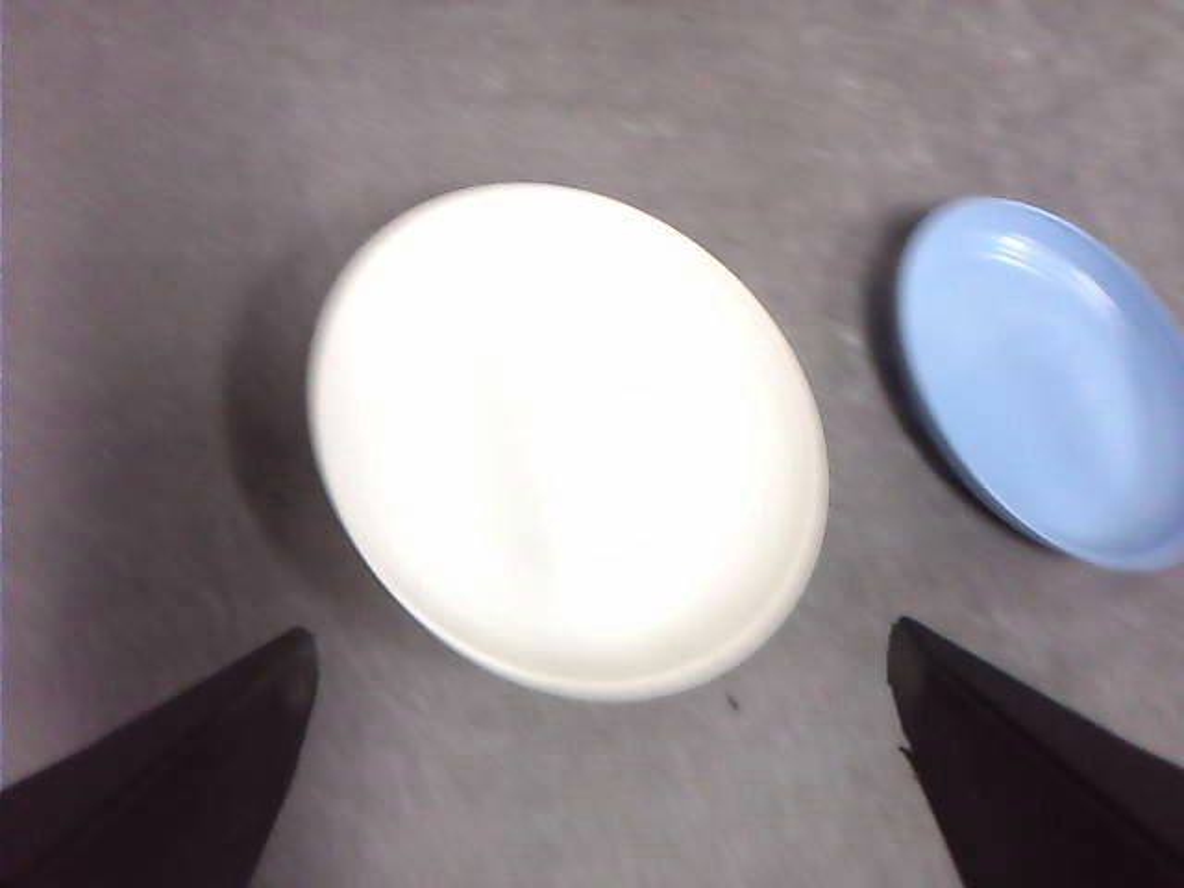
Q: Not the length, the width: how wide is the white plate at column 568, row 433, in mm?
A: 210 millimetres
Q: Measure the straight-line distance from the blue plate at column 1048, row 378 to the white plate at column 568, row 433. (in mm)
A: 277 millimetres
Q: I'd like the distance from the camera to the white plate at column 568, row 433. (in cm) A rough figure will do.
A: 34 centimetres
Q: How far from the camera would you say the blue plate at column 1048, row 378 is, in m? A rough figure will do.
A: 0.45 metres
